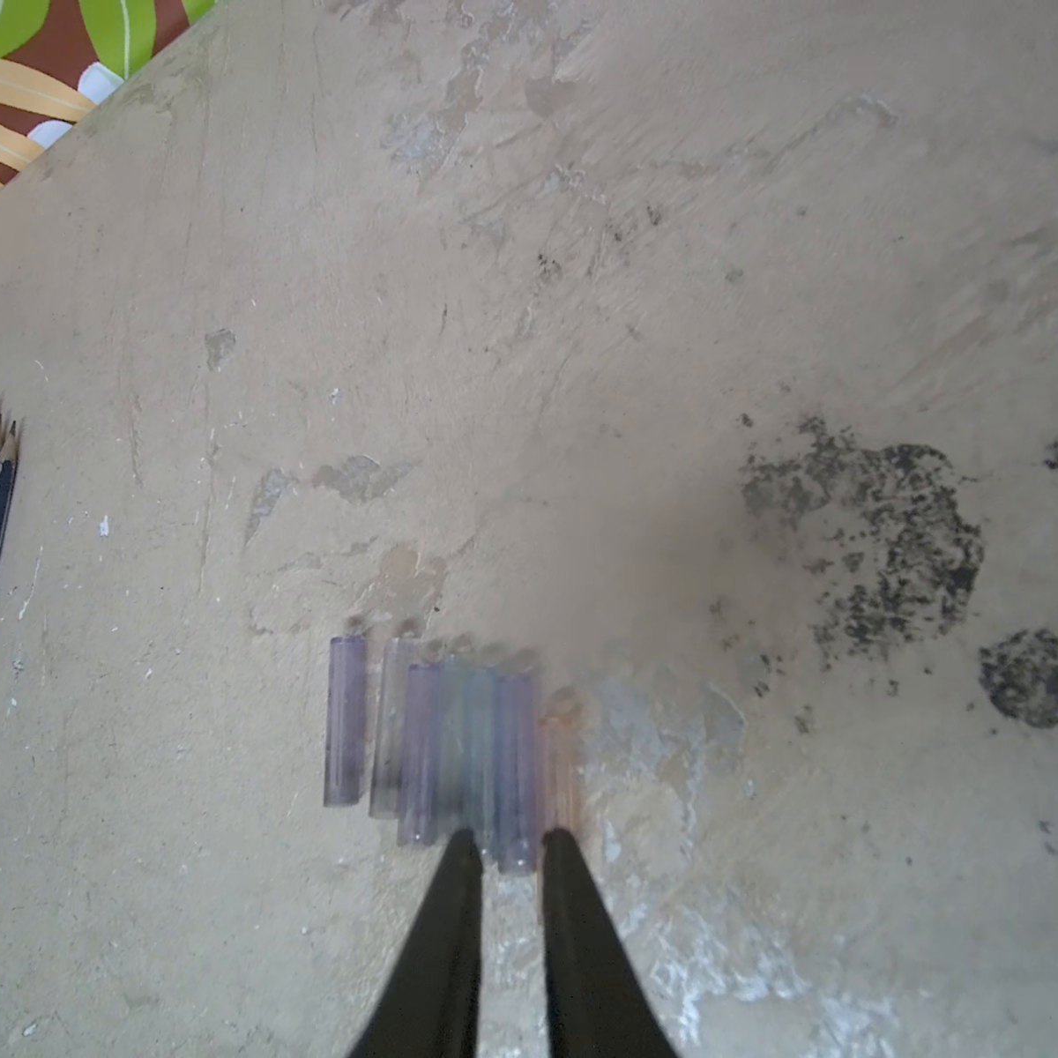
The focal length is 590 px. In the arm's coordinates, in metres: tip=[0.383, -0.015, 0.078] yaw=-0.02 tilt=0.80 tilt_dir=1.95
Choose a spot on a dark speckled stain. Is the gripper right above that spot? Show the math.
Dark speckled stain: at (853, 501)
Going straight down, the gripper lands at: (605, 800)
Gap right in the image ~ 0.066 m
Gap up in the image ~ 0.068 m
Image right, in the arm's axes = (cos(yaw), sin(yaw)) = (cos(-0.02), sin(-0.02)) = (1.000, -0.020)
Image up, in the arm's axes = (-sin(yaw), cos(yaw)) = (0.020, 1.000)
Move = gap right * image right + gap up * image up = 0.066 * (1.000, -0.020) + 0.068 * (0.020, 1.000) = (0.067, 0.067) m
New position = tip + move = (0.383, -0.015) + (0.067, 0.067) = (0.450, 0.052) m
Length of the move = sqrt(0.067**2 + 0.067**2) = 0.095 m
Lined up (within 0.02 m)? 0.095 >= 0.02, so no
